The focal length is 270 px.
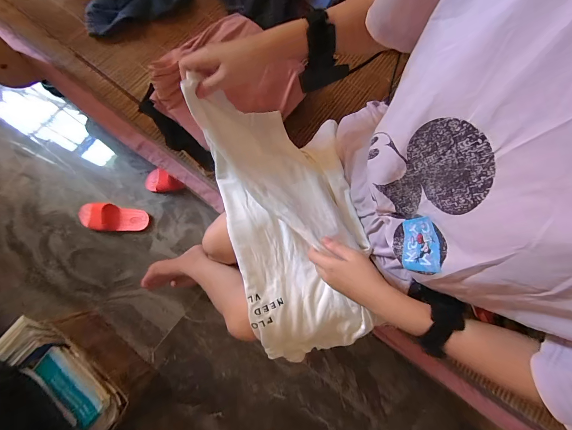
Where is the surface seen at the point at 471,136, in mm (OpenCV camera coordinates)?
(140, -60, 206)

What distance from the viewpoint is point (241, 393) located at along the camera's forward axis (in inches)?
33.08

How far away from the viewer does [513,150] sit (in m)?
0.183

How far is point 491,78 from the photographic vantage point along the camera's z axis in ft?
0.607

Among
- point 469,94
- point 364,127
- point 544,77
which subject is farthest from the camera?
point 364,127

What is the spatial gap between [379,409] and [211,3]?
4.027ft

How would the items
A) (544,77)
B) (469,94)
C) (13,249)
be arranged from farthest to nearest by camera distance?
(13,249), (469,94), (544,77)

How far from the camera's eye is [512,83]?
176 mm

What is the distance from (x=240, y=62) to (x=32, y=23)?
0.689 metres

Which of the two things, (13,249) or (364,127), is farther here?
(13,249)

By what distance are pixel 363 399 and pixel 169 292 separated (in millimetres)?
713

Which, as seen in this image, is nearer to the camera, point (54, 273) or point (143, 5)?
point (143, 5)

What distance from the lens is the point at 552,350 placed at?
0.818 feet

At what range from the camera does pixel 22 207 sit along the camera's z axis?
102.3cm

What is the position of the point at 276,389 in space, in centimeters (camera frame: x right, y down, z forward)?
(-3.0, 53.7, 83.7)

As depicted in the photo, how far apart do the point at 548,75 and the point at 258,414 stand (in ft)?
3.253

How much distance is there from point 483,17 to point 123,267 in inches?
42.38

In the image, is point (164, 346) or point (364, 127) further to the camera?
point (164, 346)

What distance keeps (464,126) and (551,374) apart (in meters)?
0.227

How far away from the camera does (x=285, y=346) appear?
0.486 meters

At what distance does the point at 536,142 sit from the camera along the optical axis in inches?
6.79

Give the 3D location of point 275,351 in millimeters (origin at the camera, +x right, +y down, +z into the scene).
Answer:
(-19, 242, 485)

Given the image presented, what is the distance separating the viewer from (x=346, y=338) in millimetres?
467
